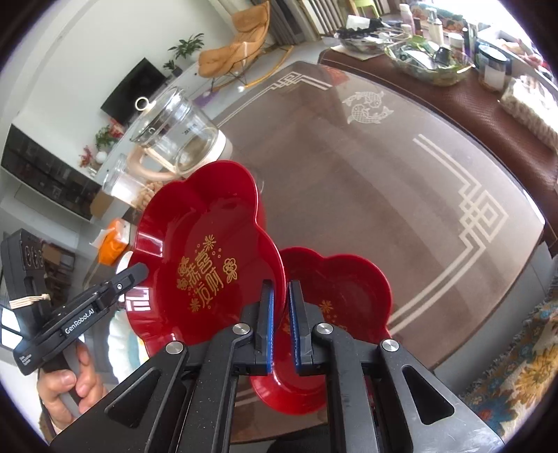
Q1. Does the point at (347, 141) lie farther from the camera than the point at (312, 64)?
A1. Nope.

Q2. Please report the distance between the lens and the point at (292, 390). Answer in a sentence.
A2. In this image, the depth of the point at (292, 390) is roughly 188 mm.

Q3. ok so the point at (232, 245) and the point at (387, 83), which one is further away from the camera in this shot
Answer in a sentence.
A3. Of the pair the point at (232, 245) and the point at (387, 83), the one farther out is the point at (387, 83).

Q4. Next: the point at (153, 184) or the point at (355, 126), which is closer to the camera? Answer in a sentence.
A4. When the point at (153, 184) and the point at (355, 126) are compared by distance to the camera, the closer is the point at (355, 126).

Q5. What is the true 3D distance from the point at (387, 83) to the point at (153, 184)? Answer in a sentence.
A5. distance from the point at (387, 83) to the point at (153, 184) is roughly 676 mm

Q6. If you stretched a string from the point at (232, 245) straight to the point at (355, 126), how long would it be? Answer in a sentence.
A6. Taking depth into account, the point at (232, 245) and the point at (355, 126) are 288 mm apart.

